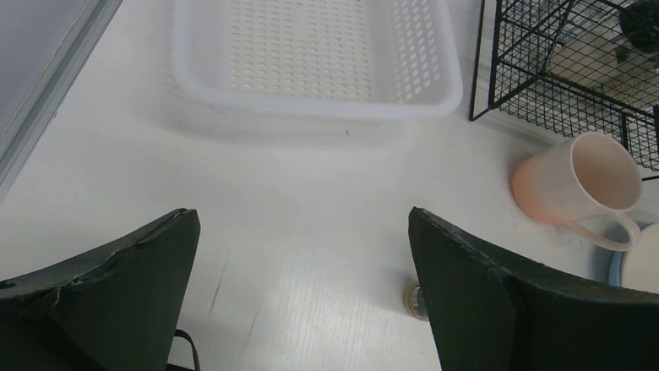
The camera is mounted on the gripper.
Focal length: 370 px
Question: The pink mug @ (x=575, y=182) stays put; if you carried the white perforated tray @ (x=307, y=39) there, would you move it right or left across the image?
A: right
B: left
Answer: A

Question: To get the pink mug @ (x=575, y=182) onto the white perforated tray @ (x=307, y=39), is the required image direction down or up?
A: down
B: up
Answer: B

